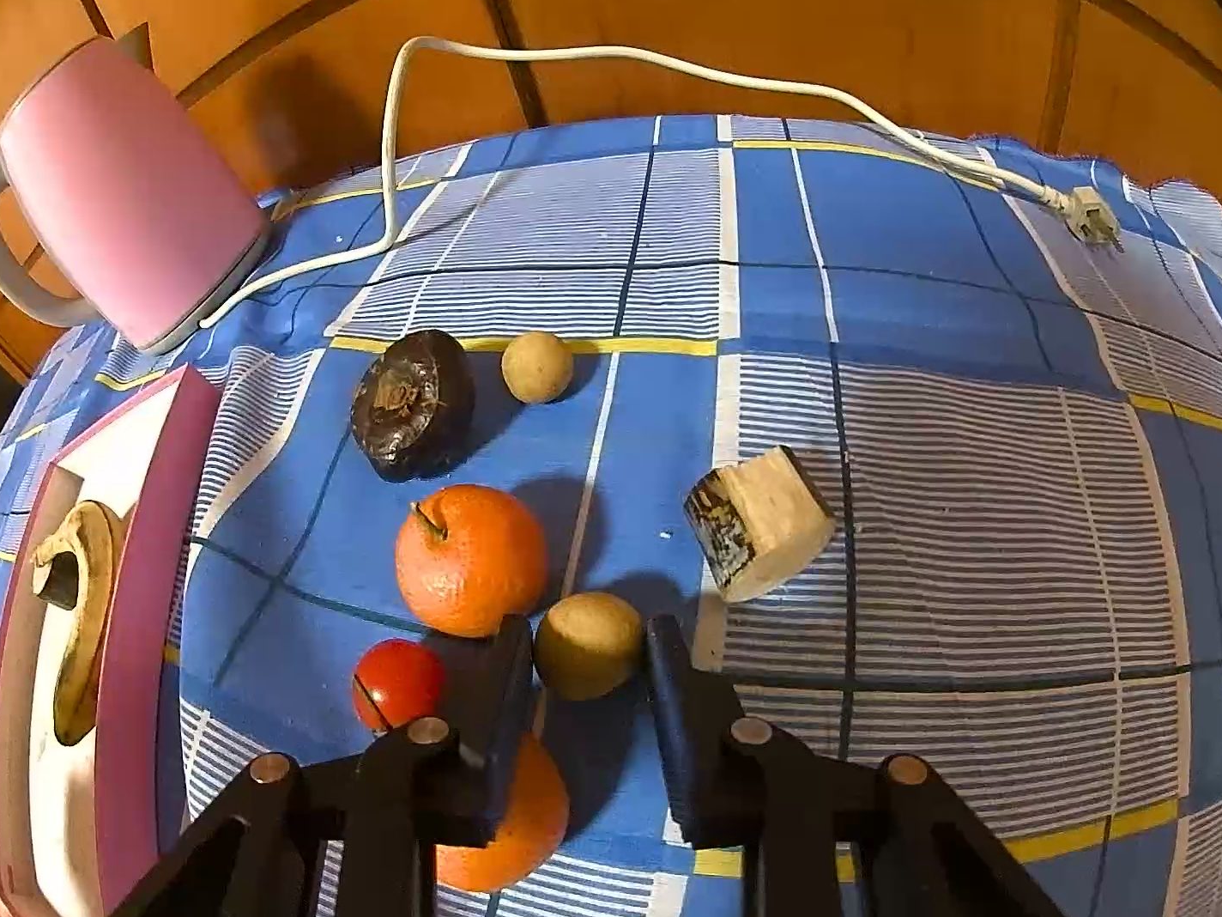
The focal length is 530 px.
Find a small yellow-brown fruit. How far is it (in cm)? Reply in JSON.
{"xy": [587, 647], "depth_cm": 11.2}
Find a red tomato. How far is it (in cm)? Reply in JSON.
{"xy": [396, 683], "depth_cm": 11.3}
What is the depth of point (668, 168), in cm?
23.4
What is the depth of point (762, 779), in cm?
6.8
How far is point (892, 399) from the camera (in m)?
0.148
